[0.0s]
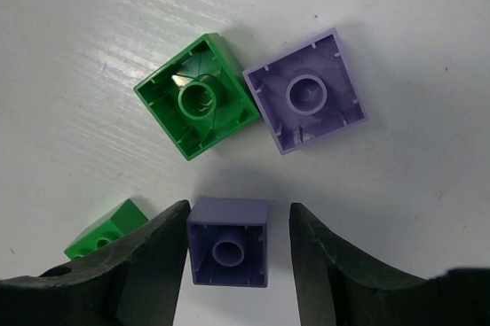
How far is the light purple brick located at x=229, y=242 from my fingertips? 0.5 in.
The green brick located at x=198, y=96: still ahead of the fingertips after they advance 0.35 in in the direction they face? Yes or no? Yes.
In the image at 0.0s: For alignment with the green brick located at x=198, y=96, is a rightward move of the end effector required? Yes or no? No.
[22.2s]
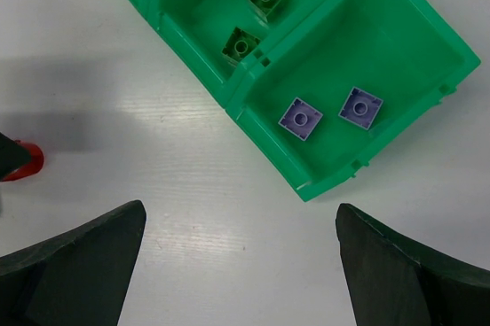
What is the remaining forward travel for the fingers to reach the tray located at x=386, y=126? 5.0 in.
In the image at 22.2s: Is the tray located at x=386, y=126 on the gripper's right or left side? Right.
